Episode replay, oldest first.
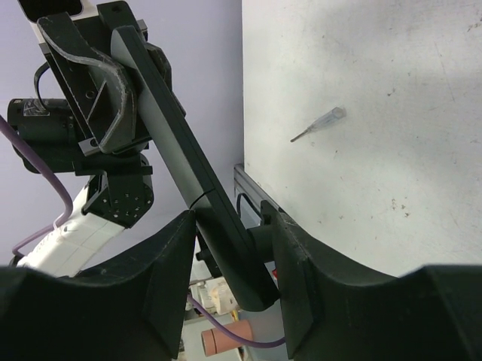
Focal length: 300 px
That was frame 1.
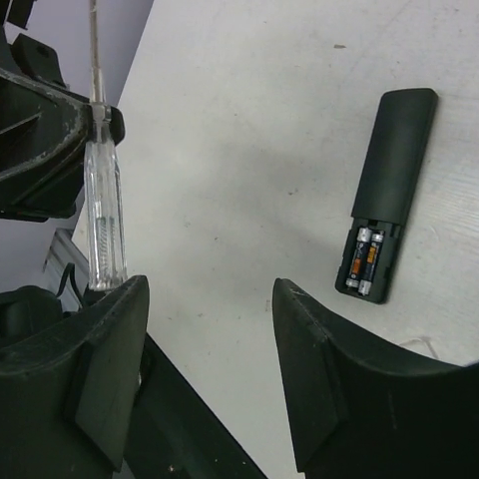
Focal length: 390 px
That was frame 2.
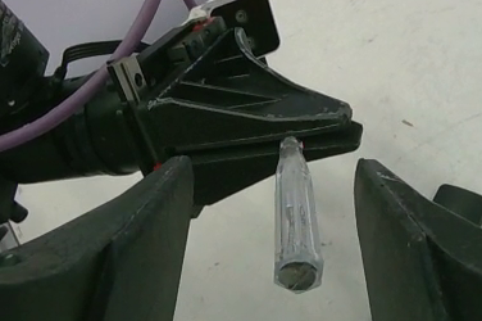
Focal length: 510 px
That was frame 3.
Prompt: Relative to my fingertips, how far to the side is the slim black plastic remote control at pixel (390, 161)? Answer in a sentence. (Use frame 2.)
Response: The horizontal offset in the image from the tool tip to the slim black plastic remote control at pixel (390, 161) is 4.8 inches right.

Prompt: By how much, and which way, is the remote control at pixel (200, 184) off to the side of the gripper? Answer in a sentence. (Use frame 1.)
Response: Measured left/right from the fingertips, the remote control at pixel (200, 184) sits 0.6 inches left.

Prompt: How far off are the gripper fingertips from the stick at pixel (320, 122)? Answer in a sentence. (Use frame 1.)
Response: The gap between the jaw tips and the stick at pixel (320, 122) is about 9.7 inches.

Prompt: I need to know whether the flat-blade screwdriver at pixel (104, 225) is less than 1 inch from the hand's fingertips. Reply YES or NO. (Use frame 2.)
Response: NO

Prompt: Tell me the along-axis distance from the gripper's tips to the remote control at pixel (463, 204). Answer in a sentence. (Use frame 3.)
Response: The forward distance from the fingertips along the gripper's pointing direction to the remote control at pixel (463, 204) is 4.0 inches.

